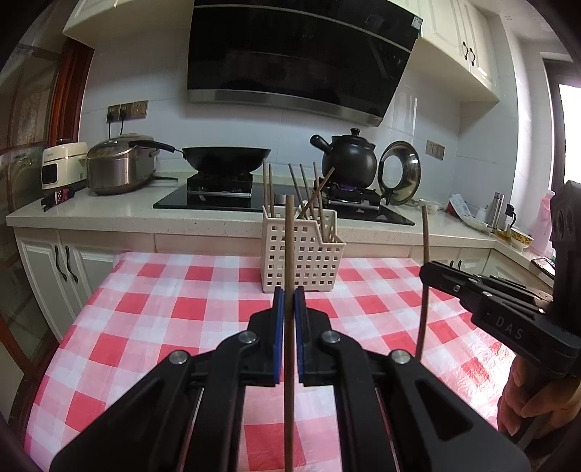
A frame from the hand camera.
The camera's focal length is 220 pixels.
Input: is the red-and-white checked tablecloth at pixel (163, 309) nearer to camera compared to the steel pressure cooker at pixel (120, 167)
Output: Yes
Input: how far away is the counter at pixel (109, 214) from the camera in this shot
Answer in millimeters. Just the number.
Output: 430
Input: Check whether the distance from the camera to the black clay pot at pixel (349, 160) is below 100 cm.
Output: Yes
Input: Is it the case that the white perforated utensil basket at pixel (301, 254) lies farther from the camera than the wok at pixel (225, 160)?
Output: No
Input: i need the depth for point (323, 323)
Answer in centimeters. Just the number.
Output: 9.0
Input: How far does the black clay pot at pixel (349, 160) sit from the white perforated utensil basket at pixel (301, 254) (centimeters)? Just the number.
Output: 48.0
